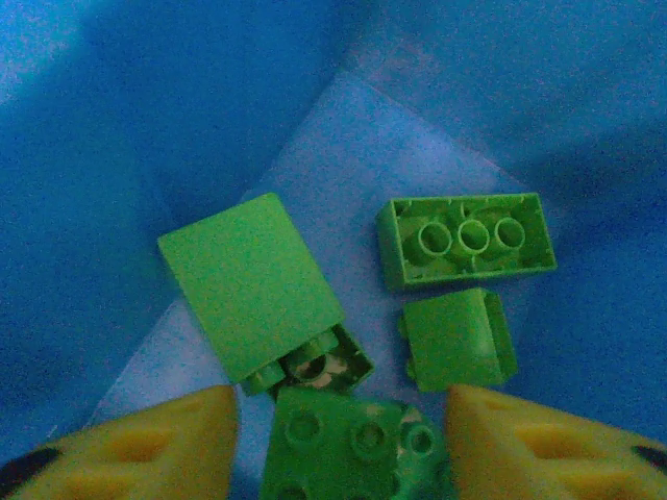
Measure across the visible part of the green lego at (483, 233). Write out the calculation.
True span ≈ 6.5 cm
Opposite edges: (379, 246), (545, 226)
Span in pixels = sqrt((545 - 379)^2 + (246 - 226)^2) = 167 px
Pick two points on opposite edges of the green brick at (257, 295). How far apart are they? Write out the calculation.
True span ≈ 3.0 cm
Opposite edges: (203, 324), (316, 264)
Span in pixels = sqrt((316 - 203)^2 + (324 - 264)^2) = 128 px
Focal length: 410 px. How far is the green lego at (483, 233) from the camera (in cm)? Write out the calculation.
Distance = focal length * true span / span in pixels = 410 * 6.5 / 167 = 16.0 cm
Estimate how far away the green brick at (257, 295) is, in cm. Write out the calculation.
Distance = focal length * true span / span in pixels = 410 * 3.0 / 128 = 9.6 cm
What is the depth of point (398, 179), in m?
0.176
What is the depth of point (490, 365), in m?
0.129
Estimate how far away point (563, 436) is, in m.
0.070
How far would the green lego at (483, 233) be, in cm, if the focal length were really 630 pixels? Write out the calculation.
Distance = focal length * true span / span in pixels = 630 * 6.5 / 167 = 24.5 cm
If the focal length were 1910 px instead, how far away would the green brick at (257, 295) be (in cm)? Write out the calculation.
Distance = focal length * true span / span in pixels = 1910 * 3.0 / 128 = 44.8 cm
